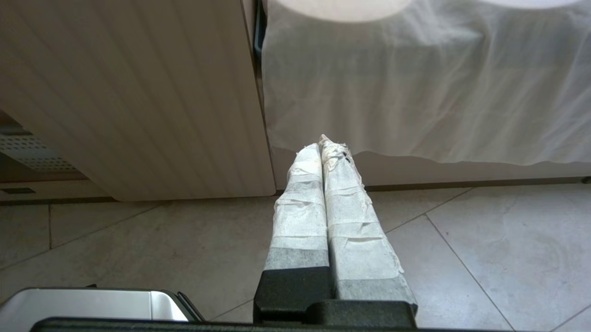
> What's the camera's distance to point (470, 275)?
26.1 inches.
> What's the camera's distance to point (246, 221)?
29.8 inches.
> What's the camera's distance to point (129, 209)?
30.9 inches.
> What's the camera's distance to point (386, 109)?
19.4 inches.
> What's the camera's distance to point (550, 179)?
30.3 inches.
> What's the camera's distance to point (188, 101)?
18.1 inches.
